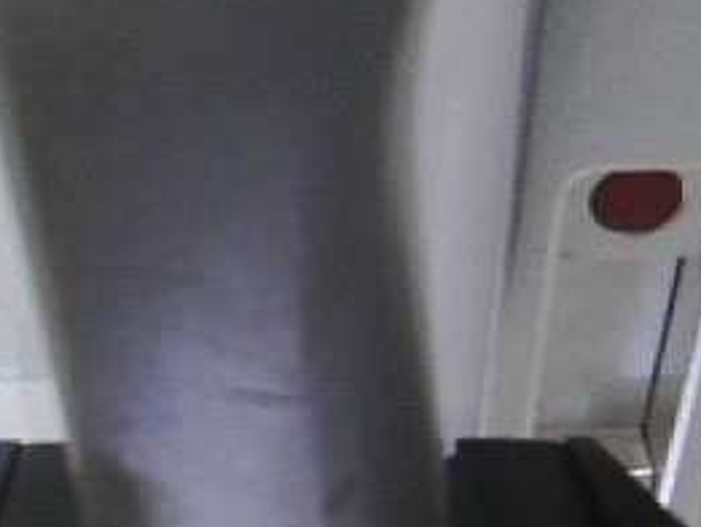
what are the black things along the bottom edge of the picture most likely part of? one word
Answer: gripper
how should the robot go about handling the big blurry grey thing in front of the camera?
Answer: move slowly and close on it gently from both sides, since it's right up against the camera.
Estimate the depth separation of point 554,108 relative to the spot at 210,116. Reply in plain English.
Answer: Point 554,108 is 12.3 centimetres farther back.
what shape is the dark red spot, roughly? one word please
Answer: round
